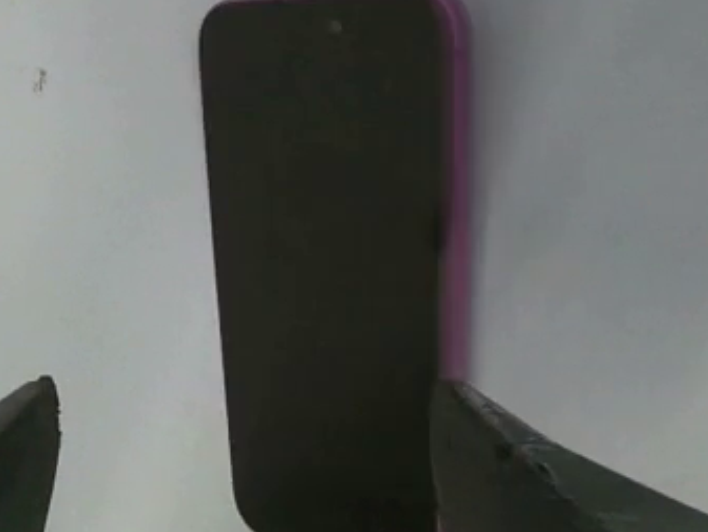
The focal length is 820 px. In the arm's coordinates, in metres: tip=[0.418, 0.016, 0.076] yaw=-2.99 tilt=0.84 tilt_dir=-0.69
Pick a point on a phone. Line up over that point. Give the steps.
Phone: at (336, 89)
Where the gripper would land: (367, 323)
Error right in the image ≈ -0.009 m
Error up in the image ≈ 0.053 m
Image right, in the arm's axes = (cos(yaw), sin(yaw)) = (cos(-2.99), sin(-2.99)) = (-0.989, -0.151)
Image up, in the arm's axes = (-sin(yaw), cos(yaw)) = (0.151, -0.989)
Move = error right · image right + error up · image up = -0.009 · (-0.989, -0.151) + 0.053 · (0.151, -0.989) = (0.017, -0.051) m
Target = tip + move = (0.418, 0.016) + (0.017, -0.051) = (0.435, -0.035) m
Distance to move = √(0.017² + (-0.051)²) = 0.054 m
Lined up to begin with (within 0.02 m)? 0.054 ≥ 0.02, so no
